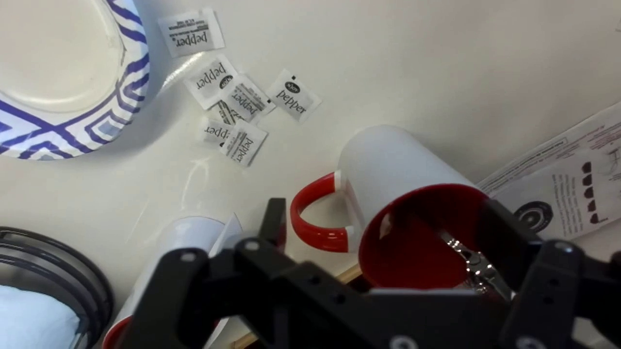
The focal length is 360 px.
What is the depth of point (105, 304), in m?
0.331
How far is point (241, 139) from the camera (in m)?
0.283
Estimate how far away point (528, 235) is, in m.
0.126
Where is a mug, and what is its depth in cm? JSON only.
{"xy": [404, 257], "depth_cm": 24.3}
